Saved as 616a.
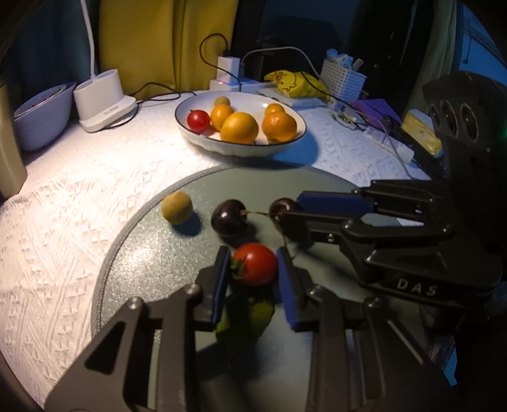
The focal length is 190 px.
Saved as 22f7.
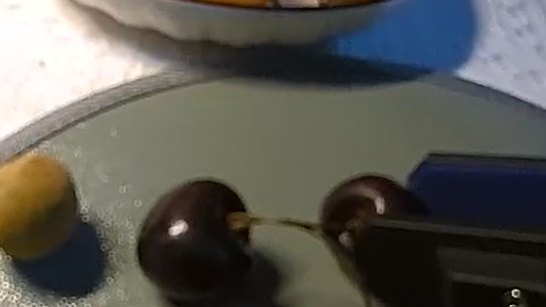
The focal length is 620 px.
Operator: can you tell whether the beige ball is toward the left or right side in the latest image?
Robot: left
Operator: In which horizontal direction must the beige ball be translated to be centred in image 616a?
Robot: right
